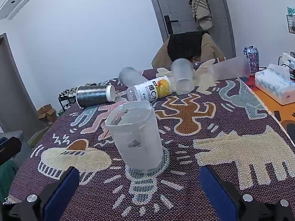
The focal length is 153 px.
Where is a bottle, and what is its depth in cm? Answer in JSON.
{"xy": [151, 91], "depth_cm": 43.2}
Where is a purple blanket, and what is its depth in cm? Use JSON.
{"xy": [189, 201], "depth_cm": 18.0}
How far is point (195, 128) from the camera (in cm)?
30.4
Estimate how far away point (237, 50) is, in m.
1.389
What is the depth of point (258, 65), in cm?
42.0
